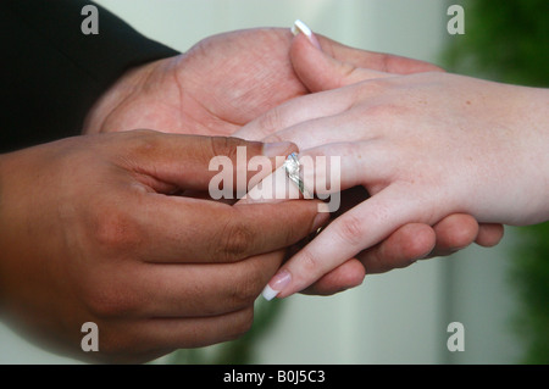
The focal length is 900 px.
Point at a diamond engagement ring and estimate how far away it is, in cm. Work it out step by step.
Pixel: (294, 171)
Endpoints: (288, 155), (303, 194)
Apparent span = √((303 − 288)² + (194 − 155)²) = 42 px
Physical span ≈ 1.9 cm
Depth = focal length × physical span / apparent span = 900 × 1.9 / 42 = 40.7 cm
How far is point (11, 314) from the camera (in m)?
0.388
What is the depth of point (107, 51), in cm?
51.5
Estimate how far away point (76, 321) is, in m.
0.378
